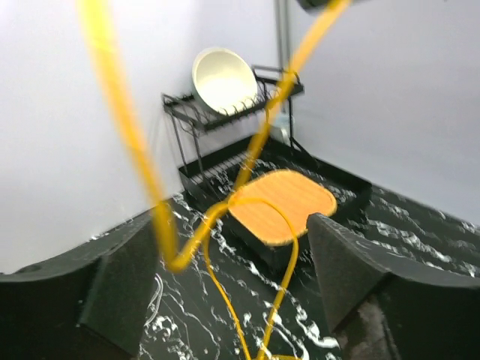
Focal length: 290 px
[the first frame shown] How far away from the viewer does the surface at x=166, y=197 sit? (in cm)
79.6cm from the camera.

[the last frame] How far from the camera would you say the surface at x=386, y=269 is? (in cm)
That's 8.0cm.

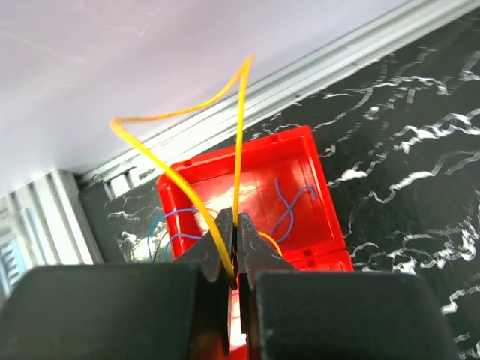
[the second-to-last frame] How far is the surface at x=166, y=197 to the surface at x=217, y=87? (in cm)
Estimated: 32.3cm.

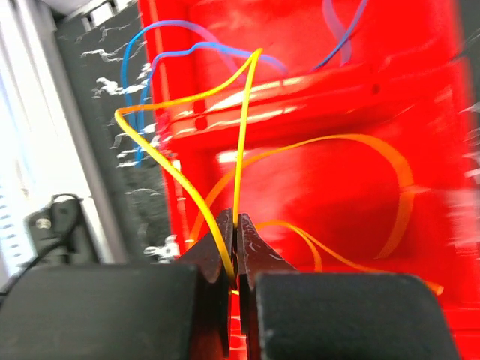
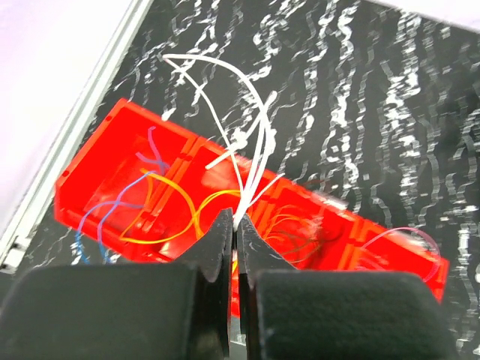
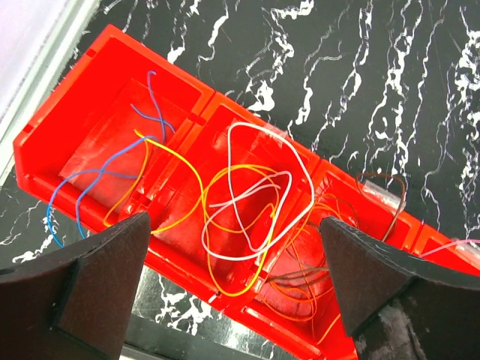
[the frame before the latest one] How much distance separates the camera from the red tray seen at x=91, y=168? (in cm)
Depth: 39.3cm.

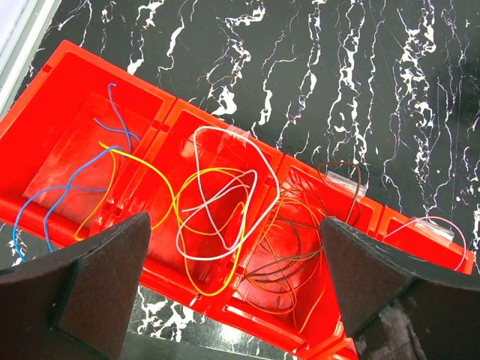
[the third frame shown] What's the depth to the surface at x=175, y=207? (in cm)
About 21.1cm from the camera.

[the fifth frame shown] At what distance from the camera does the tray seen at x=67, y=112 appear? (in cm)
Roughly 27.9cm.

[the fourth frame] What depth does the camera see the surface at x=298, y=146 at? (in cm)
Roughly 49.1cm from the viewpoint.

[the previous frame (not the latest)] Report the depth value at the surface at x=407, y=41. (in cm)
41.1cm from the camera.

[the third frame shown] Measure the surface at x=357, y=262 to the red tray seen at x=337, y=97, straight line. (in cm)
About 11.9cm.

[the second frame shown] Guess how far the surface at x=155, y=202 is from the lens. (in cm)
It's about 37.5cm away.

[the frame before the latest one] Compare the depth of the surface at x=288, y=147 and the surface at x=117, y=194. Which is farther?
The surface at x=117, y=194, by depth.

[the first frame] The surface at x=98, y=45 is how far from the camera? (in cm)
Close to 55.9cm.

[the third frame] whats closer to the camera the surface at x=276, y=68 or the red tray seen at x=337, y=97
Should be the red tray seen at x=337, y=97.

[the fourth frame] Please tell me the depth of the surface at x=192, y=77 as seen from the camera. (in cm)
The surface at x=192, y=77 sits about 51.4cm away.

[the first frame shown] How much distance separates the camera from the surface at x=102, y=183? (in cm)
Maybe 67.1cm.

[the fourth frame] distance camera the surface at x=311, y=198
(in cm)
I'd say 37.6cm.

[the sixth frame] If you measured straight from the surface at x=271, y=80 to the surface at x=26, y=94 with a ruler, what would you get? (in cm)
Just about 28.1cm.

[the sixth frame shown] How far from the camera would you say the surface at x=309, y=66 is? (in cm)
Looks like 41.8cm.

